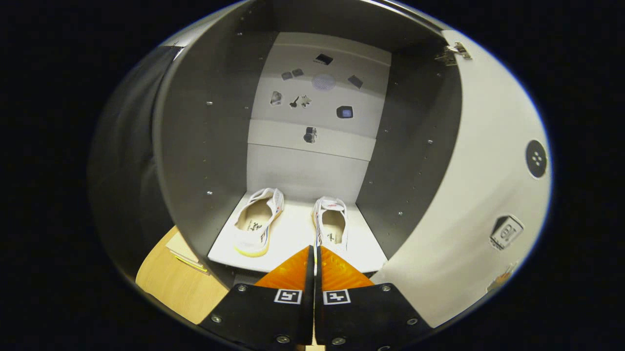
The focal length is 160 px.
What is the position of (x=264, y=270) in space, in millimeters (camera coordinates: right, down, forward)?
(-86, 170, 219)

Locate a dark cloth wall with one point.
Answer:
[127, 161]

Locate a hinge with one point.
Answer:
[450,51]

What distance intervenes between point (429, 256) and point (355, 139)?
365 millimetres

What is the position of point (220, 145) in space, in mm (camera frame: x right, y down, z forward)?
(-173, -76, 245)

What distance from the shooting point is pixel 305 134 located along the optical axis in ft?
1.320

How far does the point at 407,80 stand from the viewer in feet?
0.794

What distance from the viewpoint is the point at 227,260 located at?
214mm

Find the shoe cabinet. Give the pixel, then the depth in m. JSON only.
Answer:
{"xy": [205, 146], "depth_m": 0.194}

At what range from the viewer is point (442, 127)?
170mm

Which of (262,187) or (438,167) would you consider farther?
(262,187)

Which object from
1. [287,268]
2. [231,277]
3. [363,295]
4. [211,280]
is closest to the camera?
[363,295]

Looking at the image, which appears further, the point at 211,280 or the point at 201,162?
the point at 211,280

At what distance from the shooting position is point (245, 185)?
0.435m

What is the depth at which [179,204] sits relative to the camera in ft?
0.481

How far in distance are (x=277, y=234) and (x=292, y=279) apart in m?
0.241

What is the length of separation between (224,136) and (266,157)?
6.64 inches

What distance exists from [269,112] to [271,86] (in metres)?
0.088

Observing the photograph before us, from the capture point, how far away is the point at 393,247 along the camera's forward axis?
259mm

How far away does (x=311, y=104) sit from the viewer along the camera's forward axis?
0.373 metres
